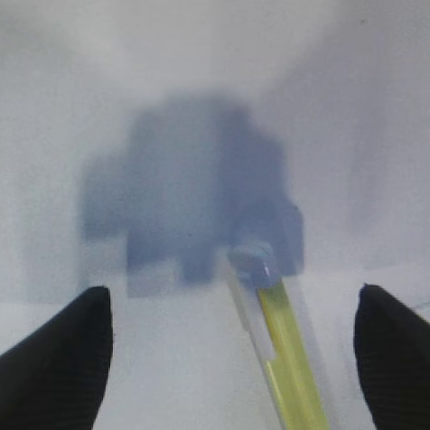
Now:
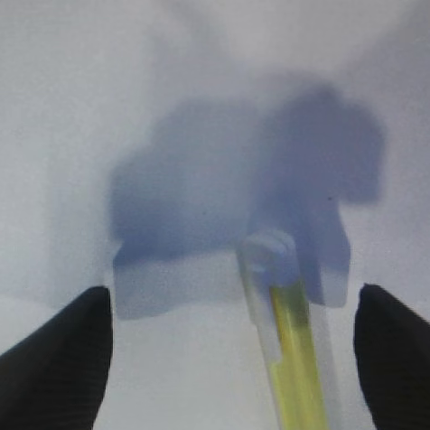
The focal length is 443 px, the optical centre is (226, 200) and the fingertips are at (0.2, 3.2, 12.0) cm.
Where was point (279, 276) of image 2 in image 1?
[264, 279]
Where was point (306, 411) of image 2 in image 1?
[304, 404]
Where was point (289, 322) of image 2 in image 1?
[277, 319]
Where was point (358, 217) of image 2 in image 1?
[321, 219]
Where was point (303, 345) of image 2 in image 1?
[293, 340]
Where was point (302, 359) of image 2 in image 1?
[294, 353]
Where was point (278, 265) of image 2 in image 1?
[261, 269]
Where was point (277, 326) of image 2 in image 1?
[267, 325]
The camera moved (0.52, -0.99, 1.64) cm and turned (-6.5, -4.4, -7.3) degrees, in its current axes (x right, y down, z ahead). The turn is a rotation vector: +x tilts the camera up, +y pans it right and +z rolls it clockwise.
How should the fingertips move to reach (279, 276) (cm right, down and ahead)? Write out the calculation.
Match in image 1: (264, 279)
Lens distortion: small
With the camera's turn undone = (264, 279) rotated by (6.5, 4.4, 7.3) degrees = (291, 235)
Disparity in y = 235 − 276 = -41 px
Pixels from centre = 235 − 200 = 35 px
Depth = (focal length × move down − pixels from centre × move ahead) / disparity = (443 × (-0.99) − 35 × 1.64) / (-41) = (-438.57 − 57.4) / (-41) = -495.97 / (-41) = 12.1 cm
Right of the camera = (x − centre x) × depth / focal length = (279 − 226) × 12.1 / 443 = 1.4 cm
Down from the camera = (y − centre y) × depth / focal length = (276 − 200) × 12.1 / 443 = 2.1 cm
From the fingertips = (right, down, depth) − fingertips = (1.4, 2.1, 12.1) − (0.2, 3.2, 12.0) = (1.2, -1.1, 0.1) cm
Between the fingers? maybe
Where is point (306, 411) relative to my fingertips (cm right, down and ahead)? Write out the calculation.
Match in image 1: (304, 404)
Lens distortion: small
With the camera's turn undone = (304, 404) rotated by (6.5, 4.4, 7.3) degrees = (312, 358)
Disparity in y = 358 − 411 = -53 px
Pixels from centre = 358 − 200 = 158 px
Depth = (focal length × move down − pixels from centre × move ahead) / disparity = (443 × (-0.99) − 158 × 1.64) / (-53) = (-438.57 − 259.12) / (-53) = -697.69 / (-53) = 13.2 cm
Right of the camera = (x − centre x) × depth / focal length = (306 − 226) × 13.2 / 443 = 2.4 cm
Down from the camera = (y − centre y) × depth / focal length = (411 − 200) × 13.2 / 443 = 6.3 cm
From the fingertips = (right, down, depth) − fingertips = (2.4, 6.3, 13.2) − (0.2, 3.2, 12.0) = (2.2, 3.1, 1.2) cm
Between the fingers? no
